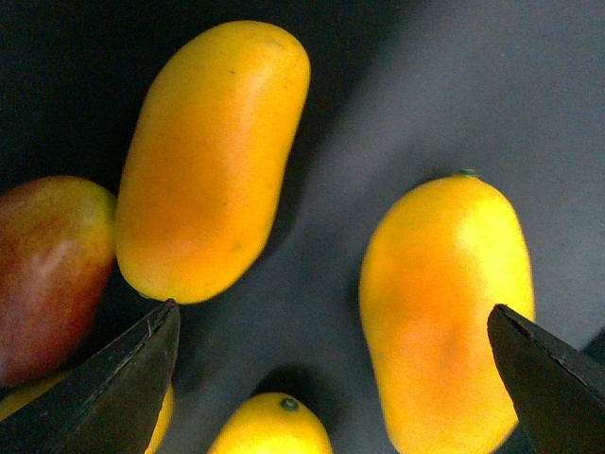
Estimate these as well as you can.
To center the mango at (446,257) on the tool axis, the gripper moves 3.8 cm right and 0.2 cm up.
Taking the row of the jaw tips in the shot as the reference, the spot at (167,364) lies below it.
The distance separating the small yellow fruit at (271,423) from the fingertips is 8.4 cm.
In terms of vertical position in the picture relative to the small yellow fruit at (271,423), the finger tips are further up.
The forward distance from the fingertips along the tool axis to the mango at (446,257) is 2.4 cm.
